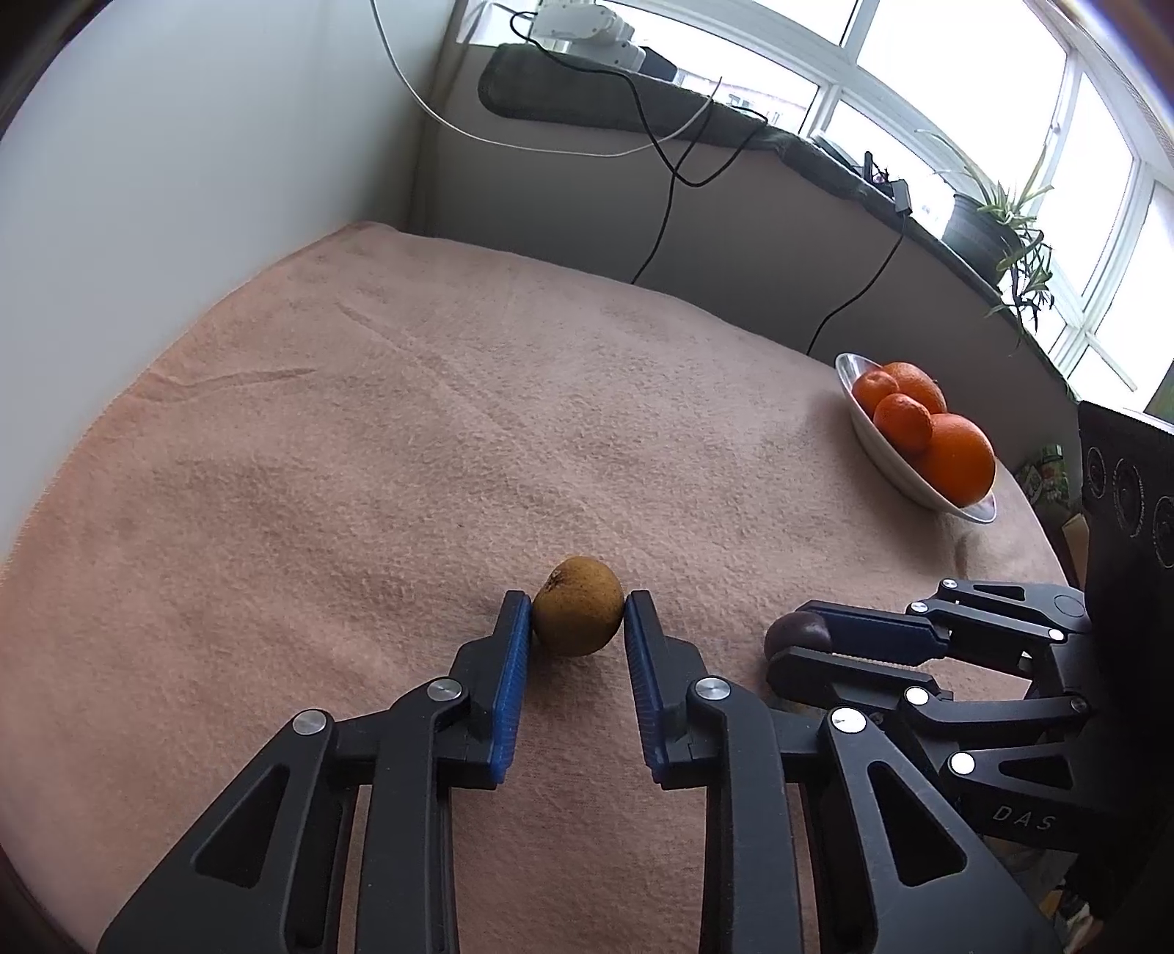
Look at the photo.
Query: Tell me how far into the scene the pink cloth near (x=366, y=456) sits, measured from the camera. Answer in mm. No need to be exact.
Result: approximately 156 millimeters
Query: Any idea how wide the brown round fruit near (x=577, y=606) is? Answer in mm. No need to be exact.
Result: approximately 24 millimeters
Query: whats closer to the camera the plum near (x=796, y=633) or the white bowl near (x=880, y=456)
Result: the plum
